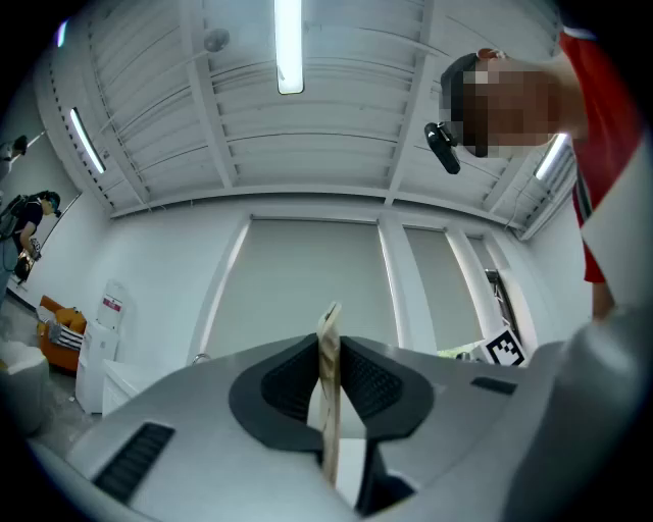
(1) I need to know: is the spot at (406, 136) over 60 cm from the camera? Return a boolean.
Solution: True
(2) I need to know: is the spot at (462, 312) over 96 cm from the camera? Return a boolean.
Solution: True
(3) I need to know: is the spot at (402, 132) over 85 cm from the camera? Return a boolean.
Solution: True
